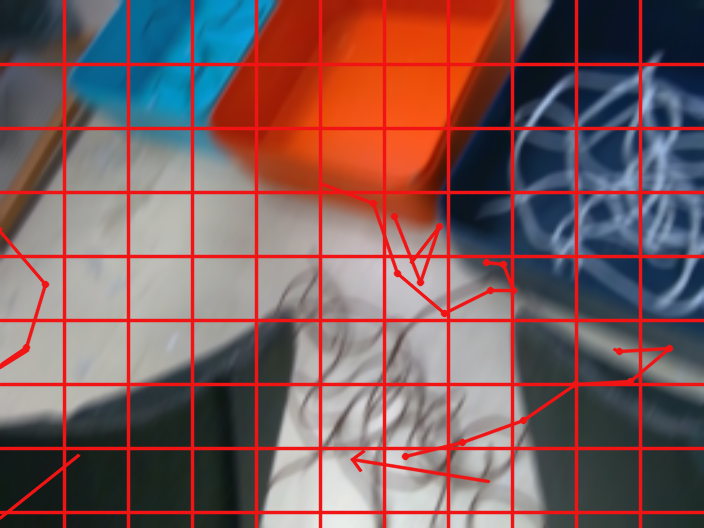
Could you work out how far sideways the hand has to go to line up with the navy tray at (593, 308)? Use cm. Right: 9.8 cm.
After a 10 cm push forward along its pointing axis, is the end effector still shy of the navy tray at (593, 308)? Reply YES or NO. NO.
